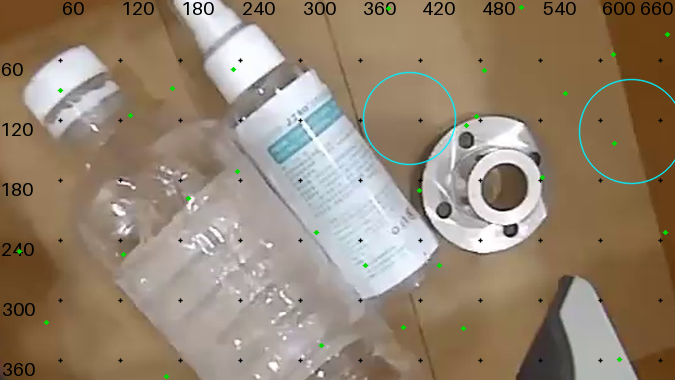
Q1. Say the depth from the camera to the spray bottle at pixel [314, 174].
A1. Approximately 0.22 m.

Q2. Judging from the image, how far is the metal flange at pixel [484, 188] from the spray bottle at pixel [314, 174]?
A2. Around 0.08 m, point to point.

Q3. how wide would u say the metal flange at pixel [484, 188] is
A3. About 0.05 m.

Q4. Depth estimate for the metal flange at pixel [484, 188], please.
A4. 0.25 m or so.

